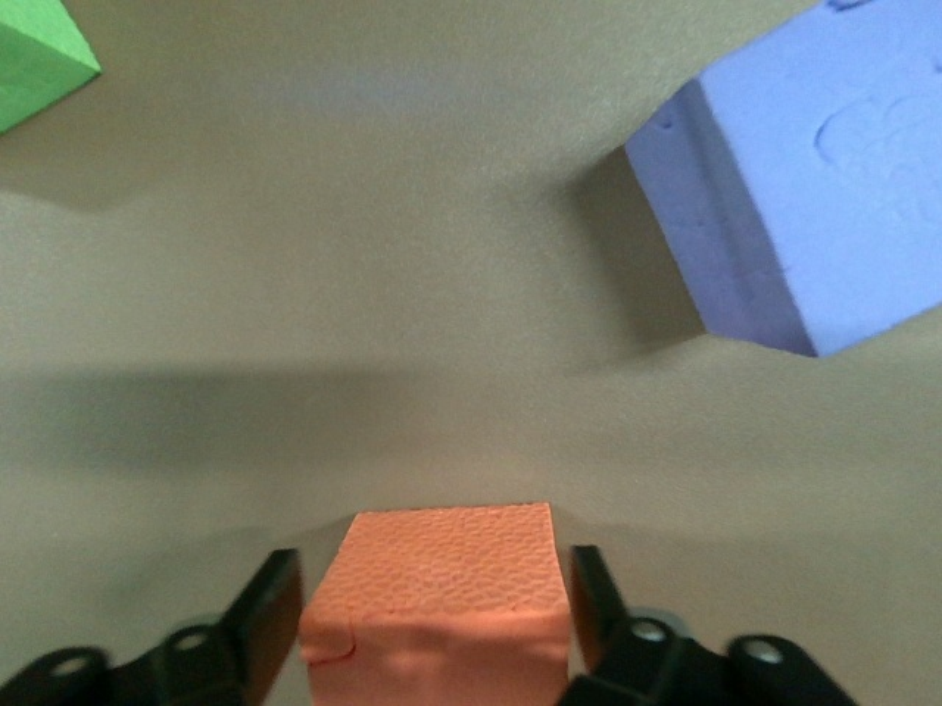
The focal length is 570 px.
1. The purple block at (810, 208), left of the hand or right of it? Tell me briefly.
Compared with the jaws, the purple block at (810, 208) is off to the right.
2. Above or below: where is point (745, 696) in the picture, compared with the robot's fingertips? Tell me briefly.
Point (745, 696) appears below the robot's fingertips in the picture.
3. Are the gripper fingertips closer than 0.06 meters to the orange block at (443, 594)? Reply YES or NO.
YES
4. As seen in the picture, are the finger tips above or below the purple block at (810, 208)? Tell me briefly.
The finger tips appear below the purple block at (810, 208) in the picture.
